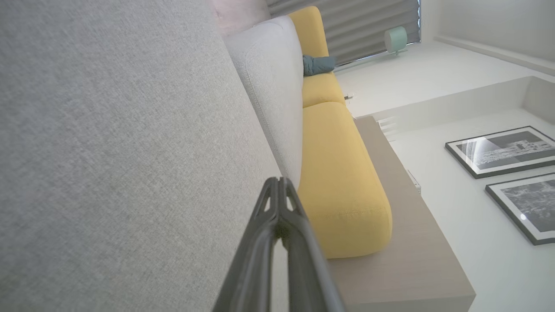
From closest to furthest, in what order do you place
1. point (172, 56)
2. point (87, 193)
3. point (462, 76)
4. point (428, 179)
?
point (87, 193), point (172, 56), point (428, 179), point (462, 76)

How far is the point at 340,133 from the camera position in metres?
1.201

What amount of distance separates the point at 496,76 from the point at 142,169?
264.2cm

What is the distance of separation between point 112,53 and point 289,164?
24.81 inches

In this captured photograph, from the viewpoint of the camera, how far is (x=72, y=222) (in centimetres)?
11.0

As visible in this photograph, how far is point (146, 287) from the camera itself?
14.1cm

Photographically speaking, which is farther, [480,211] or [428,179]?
[428,179]

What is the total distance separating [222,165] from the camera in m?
0.249

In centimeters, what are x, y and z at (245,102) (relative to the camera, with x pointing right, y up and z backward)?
(-5.8, 11.3, -38.4)

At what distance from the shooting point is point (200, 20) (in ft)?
0.942

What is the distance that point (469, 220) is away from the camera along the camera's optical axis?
114.4cm

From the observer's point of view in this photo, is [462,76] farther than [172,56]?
Yes

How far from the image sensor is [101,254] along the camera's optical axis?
12.0cm

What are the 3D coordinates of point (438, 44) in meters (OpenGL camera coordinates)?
(2.229, 1.678, -2.827)

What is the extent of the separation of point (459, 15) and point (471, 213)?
286.9 cm

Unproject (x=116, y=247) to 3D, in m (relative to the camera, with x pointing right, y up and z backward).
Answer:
(-0.100, -0.051, -0.128)

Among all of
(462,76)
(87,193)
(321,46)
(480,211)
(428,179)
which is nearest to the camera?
(87,193)

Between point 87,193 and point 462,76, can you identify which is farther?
point 462,76

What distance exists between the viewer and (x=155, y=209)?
6.14 inches

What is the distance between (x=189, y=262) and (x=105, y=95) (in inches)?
5.56

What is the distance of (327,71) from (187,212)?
2.383 meters

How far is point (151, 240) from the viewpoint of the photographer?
0.492ft

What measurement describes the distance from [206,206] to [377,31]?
3928 millimetres
